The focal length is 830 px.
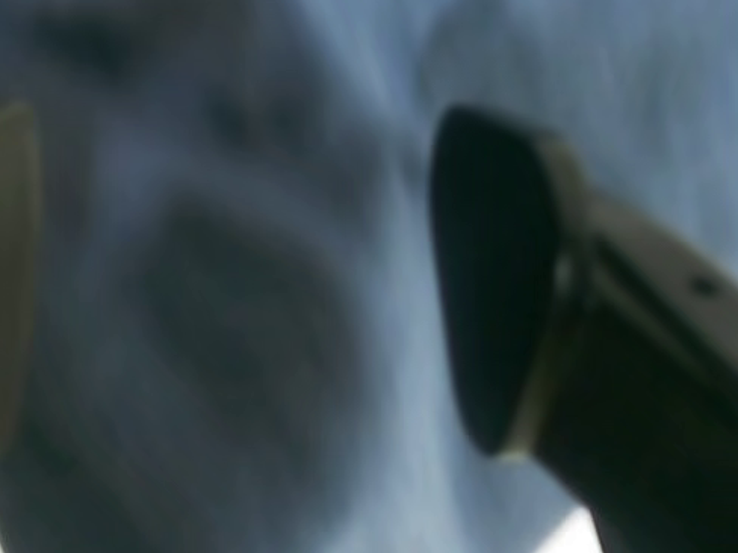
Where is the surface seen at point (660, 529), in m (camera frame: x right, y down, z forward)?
(0.025, 0.022, 0.081)

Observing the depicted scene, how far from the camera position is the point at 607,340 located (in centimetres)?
8.6

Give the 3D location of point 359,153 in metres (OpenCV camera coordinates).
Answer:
(-0.003, -0.026, 0.175)

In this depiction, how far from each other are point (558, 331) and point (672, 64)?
13.4 centimetres

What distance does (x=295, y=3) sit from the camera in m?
0.154

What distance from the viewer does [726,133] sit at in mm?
207

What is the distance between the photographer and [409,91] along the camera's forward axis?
0.171m

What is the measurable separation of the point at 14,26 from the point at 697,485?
5.25 inches

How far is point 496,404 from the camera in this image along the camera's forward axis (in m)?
0.102

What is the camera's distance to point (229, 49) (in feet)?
0.505

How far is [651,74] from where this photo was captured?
20.1 cm

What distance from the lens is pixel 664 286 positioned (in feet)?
0.269

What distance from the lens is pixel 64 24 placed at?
0.482 ft

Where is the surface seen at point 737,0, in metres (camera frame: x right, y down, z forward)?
(0.084, -0.065, 0.204)
